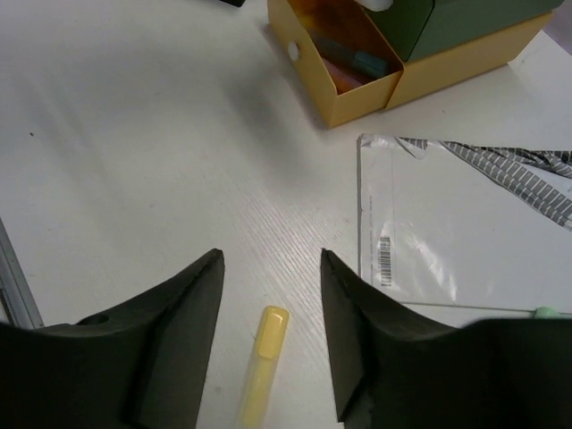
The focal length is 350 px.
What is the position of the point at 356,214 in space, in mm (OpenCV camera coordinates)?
(74, -6, 370)

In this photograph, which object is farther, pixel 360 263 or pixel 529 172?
pixel 529 172

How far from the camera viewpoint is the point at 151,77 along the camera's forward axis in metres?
0.421

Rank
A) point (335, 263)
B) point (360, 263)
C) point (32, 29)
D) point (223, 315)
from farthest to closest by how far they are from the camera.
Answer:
1. point (32, 29)
2. point (360, 263)
3. point (223, 315)
4. point (335, 263)

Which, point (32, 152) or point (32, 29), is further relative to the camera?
point (32, 29)

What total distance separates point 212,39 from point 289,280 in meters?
0.323

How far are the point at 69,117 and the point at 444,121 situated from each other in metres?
0.439

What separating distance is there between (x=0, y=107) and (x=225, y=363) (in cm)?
38.5

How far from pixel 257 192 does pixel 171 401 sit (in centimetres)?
30.1

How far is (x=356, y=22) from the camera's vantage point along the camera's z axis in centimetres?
45.9

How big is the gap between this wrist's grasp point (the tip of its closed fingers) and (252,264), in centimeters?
20.1

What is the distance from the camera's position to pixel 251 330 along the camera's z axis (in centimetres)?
32.5

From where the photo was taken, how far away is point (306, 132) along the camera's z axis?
403 millimetres

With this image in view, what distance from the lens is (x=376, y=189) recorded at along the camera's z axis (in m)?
0.375

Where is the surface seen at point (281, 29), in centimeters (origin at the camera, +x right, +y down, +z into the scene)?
(-0.5, -23.3, 42.5)

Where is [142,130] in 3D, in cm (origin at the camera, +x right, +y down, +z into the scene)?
(-16.3, -10.2, 39.5)

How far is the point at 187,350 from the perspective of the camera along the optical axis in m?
0.094

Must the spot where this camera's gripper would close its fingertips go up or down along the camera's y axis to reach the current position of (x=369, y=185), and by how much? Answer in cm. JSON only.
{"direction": "up", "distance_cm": 5.3}

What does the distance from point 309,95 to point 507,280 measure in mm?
296

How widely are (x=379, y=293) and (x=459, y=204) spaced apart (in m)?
0.324

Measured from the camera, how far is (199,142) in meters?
0.392

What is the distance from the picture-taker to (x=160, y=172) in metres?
0.377

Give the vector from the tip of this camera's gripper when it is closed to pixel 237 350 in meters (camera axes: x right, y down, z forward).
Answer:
(-0.038, 0.103, 0.168)

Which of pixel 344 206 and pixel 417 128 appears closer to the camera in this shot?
pixel 344 206

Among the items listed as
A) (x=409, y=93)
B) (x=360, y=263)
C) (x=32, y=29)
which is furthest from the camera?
(x=32, y=29)

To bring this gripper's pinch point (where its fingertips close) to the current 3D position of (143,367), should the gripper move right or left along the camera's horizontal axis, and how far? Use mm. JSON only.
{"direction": "left", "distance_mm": 21}

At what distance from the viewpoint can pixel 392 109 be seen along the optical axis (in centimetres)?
41.9
